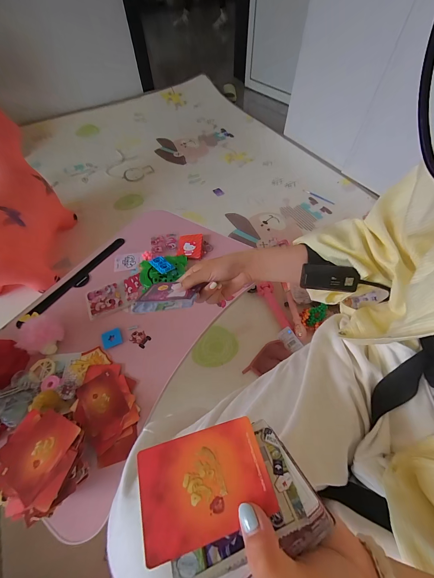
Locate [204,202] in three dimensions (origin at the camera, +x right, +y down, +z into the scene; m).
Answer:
(-0.057, -0.387, 1.079)

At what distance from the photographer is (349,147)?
1.05 meters

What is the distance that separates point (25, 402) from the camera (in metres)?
0.39

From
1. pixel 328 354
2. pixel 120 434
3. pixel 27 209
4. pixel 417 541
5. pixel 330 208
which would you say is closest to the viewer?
pixel 417 541

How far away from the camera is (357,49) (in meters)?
0.90

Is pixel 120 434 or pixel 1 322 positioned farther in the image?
pixel 1 322

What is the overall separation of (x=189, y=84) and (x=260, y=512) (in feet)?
6.49

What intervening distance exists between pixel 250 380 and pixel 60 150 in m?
1.81

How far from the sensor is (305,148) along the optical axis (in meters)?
1.14

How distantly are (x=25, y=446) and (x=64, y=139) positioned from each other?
1.79 metres

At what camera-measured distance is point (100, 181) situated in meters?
1.20

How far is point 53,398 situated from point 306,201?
43.25 inches

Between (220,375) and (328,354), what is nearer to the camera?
(328,354)

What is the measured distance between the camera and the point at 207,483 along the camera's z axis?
0.16 metres

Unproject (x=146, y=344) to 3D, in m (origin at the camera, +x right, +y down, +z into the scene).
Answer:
(-0.136, 0.108, 0.466)

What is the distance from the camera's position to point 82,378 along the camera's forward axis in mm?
427

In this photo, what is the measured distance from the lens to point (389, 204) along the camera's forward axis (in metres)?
0.31

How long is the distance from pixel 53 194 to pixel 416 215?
103.3cm

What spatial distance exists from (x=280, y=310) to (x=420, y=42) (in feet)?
2.99

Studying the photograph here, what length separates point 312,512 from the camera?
0.16 m

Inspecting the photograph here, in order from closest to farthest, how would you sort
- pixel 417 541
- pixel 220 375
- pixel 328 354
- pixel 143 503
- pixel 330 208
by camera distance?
pixel 143 503 → pixel 417 541 → pixel 328 354 → pixel 220 375 → pixel 330 208

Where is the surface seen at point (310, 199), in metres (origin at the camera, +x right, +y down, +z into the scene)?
(0.414, -0.395, 1.068)

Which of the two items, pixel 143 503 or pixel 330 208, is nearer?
pixel 143 503
